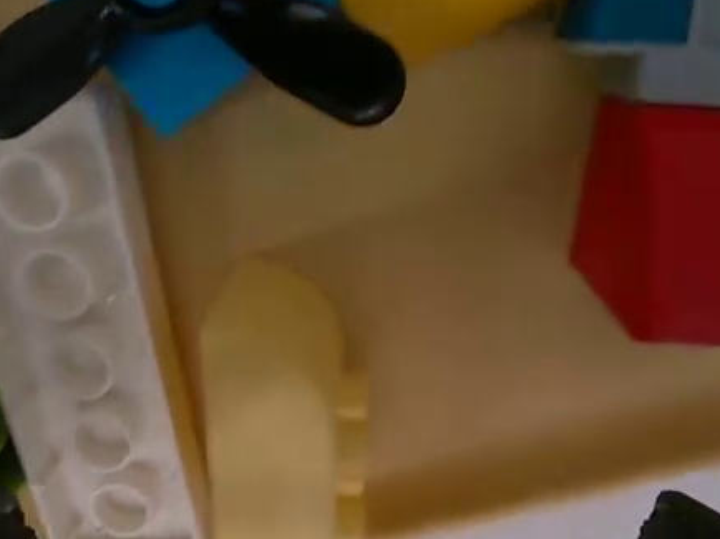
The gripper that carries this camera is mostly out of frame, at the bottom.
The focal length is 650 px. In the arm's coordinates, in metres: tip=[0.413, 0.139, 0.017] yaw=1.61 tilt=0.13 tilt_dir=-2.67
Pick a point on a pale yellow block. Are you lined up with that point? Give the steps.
Pale yellow block: at (272, 345)
Where the gripper would land: (335, 494)
Gap right in the image: about -0.010 m
Gap up in the image: about 0.025 m
Image right, in the arm's axes = (cos(yaw), sin(yaw)) = (cos(1.61), sin(1.61)) = (-0.039, 0.999)
Image up, in the arm's axes = (-sin(yaw), cos(yaw)) = (-0.999, -0.039)
Move = gap right * image right + gap up * image up = -0.010 * (-0.039, 0.999) + 0.025 * (-0.999, -0.039) = (-0.025, -0.011) m
New position = tip + move = (0.413, 0.139) + (-0.025, -0.011) = (0.388, 0.128) m
Distance to move = sqrt((-0.025)^2 + (-0.011)^2) = 0.027 m
Lined up (within 0.02 m)? 0.027 >= 0.02, so no
